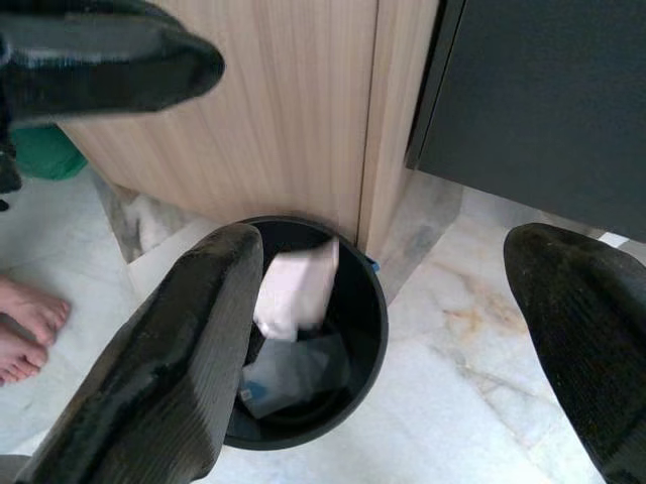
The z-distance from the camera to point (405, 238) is 80.7 centimetres.
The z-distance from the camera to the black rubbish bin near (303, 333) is 62.4 centimetres.
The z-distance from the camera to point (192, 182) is 69.2 centimetres.
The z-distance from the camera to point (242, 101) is 44.3 centimetres.
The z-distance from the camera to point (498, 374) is 69.3 centimetres.
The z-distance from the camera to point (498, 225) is 81.3 centimetres.
